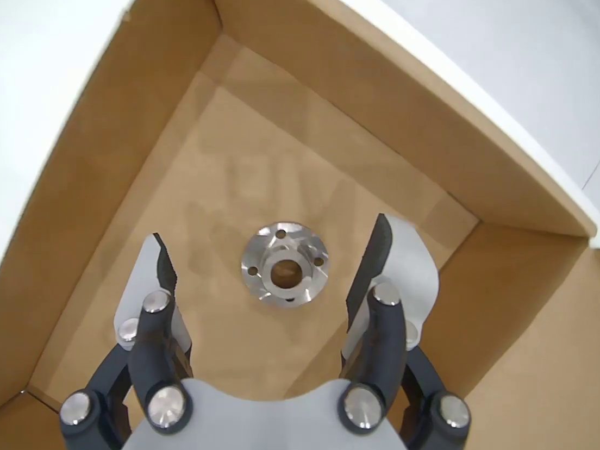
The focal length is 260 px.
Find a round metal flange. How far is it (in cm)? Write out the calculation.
Pixel: (285, 269)
Edge pixels: (241, 264), (328, 264)
Size in the image = 328 − 241 = 87 px
Actual size ≈ 5.5 cm
Distance from the camera = focal length × actual size ÷ size in the image = 260 × 5.5 ÷ 87 = 16.4 cm
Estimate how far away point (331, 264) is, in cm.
17.1
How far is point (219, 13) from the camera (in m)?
0.146
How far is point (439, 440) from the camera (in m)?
0.060
